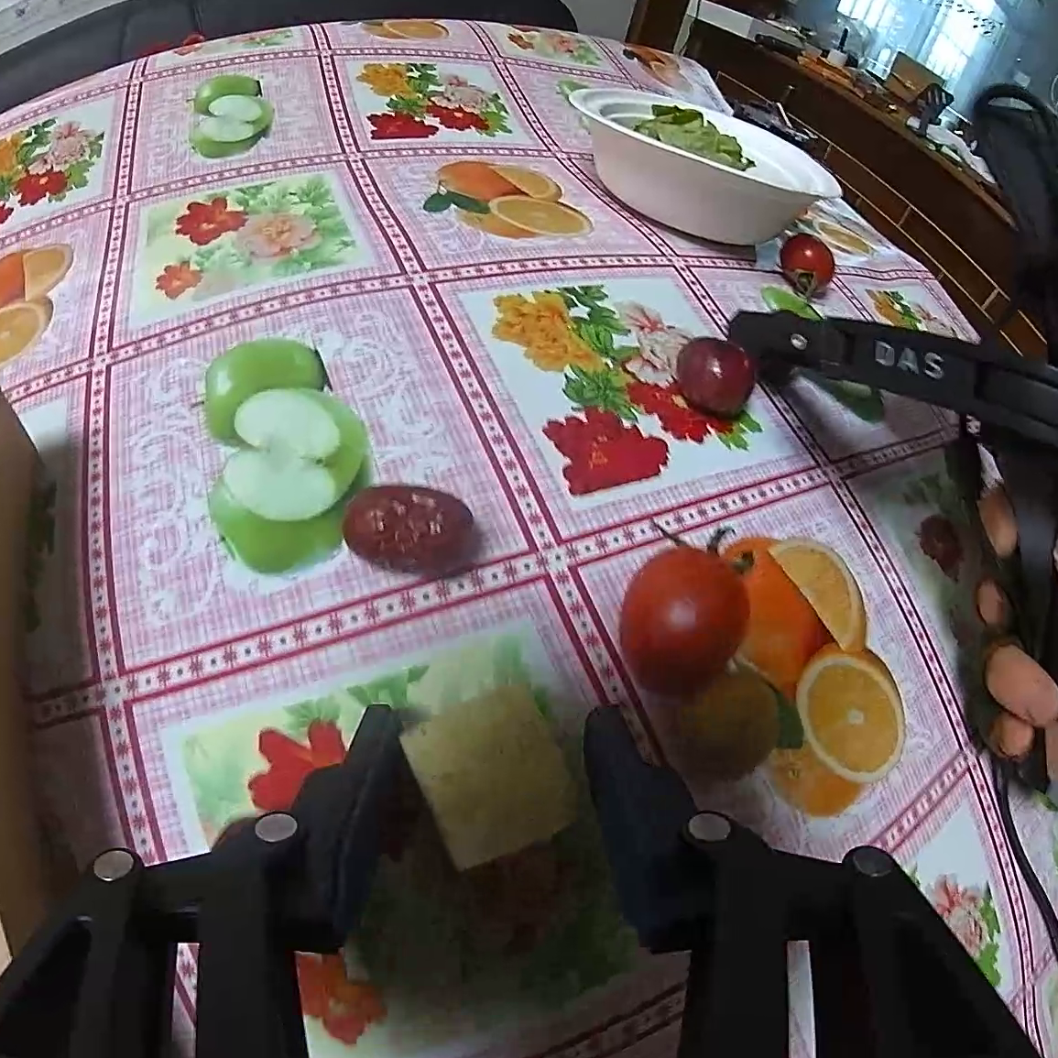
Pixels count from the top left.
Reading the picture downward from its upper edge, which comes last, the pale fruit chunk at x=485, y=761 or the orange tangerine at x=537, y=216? the pale fruit chunk
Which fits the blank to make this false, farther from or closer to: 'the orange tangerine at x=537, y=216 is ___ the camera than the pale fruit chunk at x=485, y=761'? closer to
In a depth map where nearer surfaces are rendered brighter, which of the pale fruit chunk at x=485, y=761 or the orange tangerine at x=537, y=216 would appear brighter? the pale fruit chunk
